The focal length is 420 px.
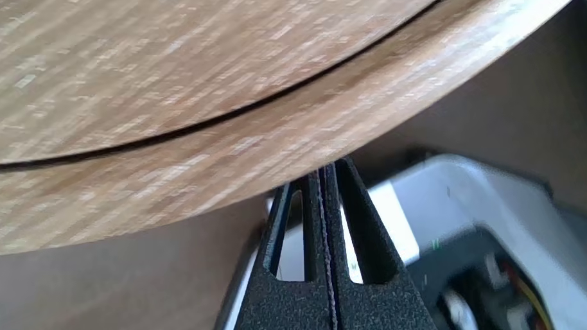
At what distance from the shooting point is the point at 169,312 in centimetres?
75.6

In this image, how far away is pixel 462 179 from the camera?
0.486 meters

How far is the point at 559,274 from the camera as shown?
1.731 feet

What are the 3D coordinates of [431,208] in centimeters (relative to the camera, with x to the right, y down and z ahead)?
(16.0, 5.1, 48.6)

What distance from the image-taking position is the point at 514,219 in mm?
510

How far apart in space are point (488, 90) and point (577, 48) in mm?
180

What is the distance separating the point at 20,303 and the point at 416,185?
701 mm

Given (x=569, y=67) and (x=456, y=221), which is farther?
(x=569, y=67)

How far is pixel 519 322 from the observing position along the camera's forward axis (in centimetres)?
62.7

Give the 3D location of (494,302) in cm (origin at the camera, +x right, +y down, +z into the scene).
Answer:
(30.2, 20.7, 63.0)

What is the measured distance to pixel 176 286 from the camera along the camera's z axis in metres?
0.748

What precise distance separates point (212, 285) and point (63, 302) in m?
0.263

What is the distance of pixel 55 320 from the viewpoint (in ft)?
2.388

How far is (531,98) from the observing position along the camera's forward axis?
2.479 ft

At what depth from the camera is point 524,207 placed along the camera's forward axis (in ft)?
1.694

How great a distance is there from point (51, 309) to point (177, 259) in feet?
0.792

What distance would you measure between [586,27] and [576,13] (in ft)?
0.114

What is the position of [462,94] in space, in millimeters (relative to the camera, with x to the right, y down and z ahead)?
(292, -123, 729)

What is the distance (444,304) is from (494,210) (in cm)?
17.2
